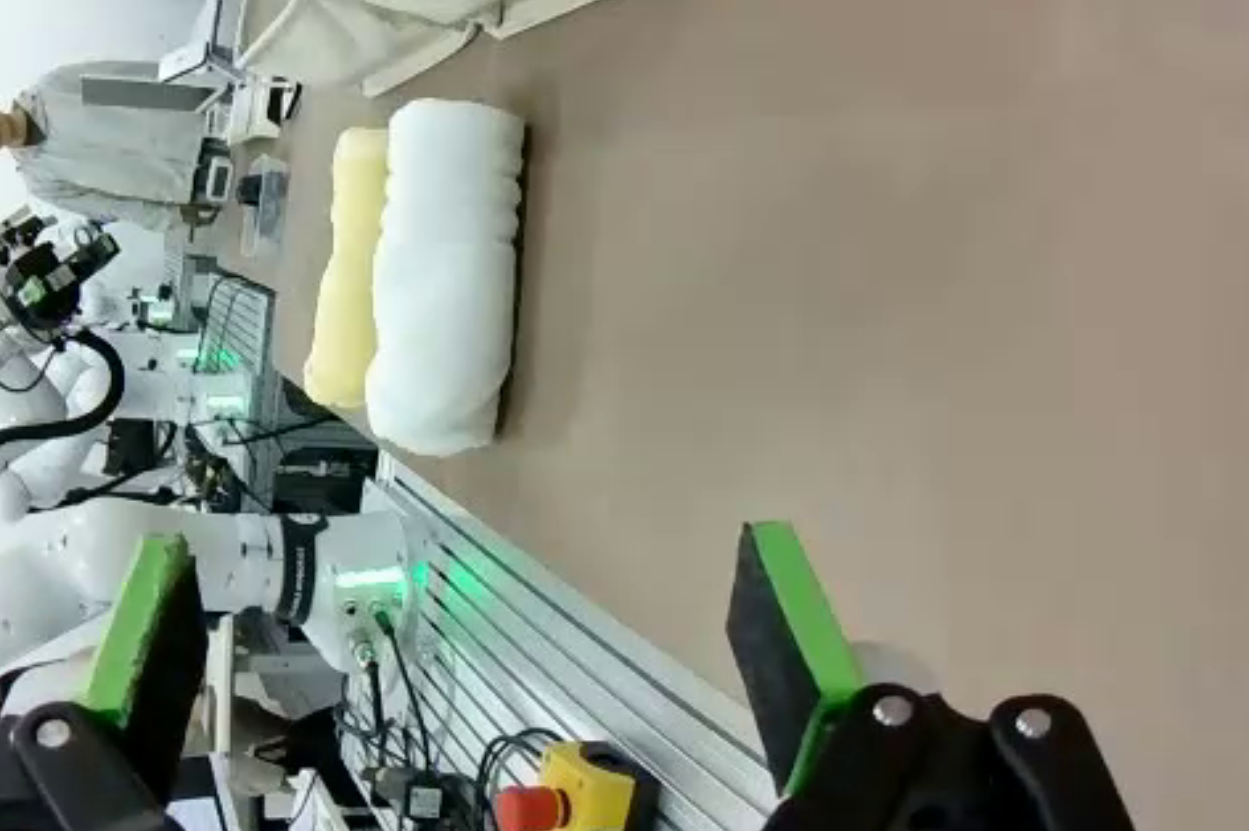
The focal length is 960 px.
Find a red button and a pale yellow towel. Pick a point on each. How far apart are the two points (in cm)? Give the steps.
Red button: pixel (525, 813), depth: about 60.5 cm
Pale yellow towel: pixel (342, 340), depth: about 69.8 cm
Offset across the image: about 35.3 cm
Depth offset = 69.8 - 60.5 = 9.3 cm
Total distance = sqrt(offset across the image^2 + depth offset^2) = sqrt(35.3^2 + 9.3^2) = 36.5 cm
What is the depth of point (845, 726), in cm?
9.2
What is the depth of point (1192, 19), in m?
0.211
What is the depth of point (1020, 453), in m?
0.259
